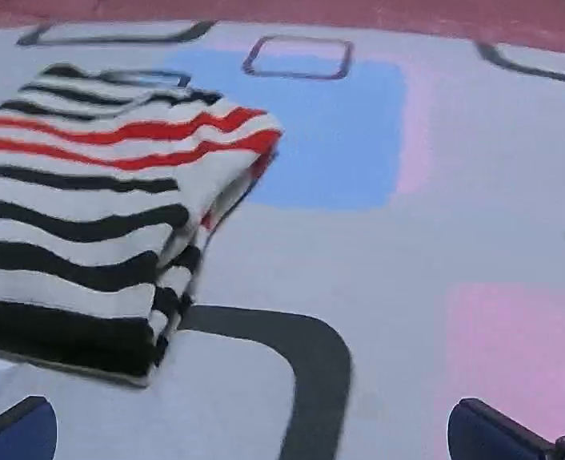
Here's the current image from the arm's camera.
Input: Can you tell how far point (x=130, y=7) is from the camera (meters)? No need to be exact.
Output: Around 1.73 m.
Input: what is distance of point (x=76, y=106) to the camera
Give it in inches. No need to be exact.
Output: Around 18 in.
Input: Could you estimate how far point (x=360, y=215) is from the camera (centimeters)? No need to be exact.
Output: Around 39 cm.
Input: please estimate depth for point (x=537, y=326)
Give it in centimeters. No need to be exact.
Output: Around 31 cm.
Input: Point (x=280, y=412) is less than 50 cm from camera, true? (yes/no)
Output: Yes.
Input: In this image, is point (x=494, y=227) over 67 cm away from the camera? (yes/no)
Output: No.
